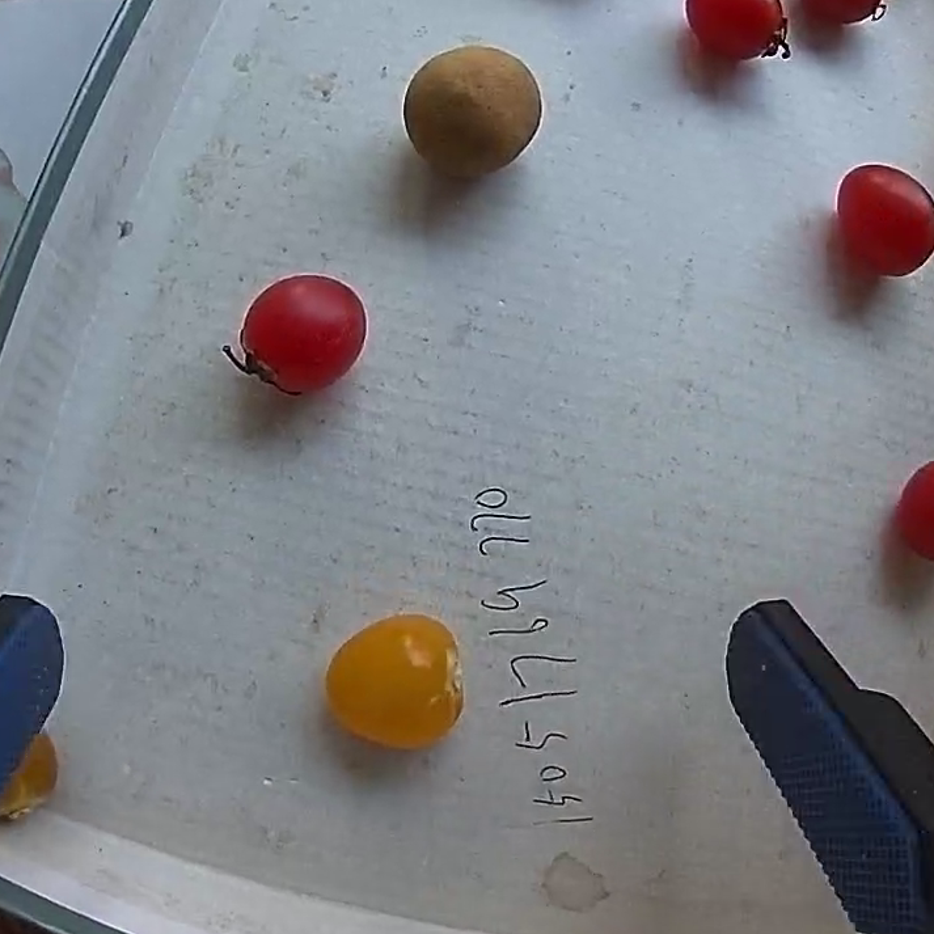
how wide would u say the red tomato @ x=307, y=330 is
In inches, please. 0.8 inches
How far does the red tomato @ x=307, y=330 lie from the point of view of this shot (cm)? 13.1 centimetres
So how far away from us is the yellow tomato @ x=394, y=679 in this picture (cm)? 11.7 centimetres
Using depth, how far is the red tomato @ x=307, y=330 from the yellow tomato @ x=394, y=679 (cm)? 5.7 centimetres
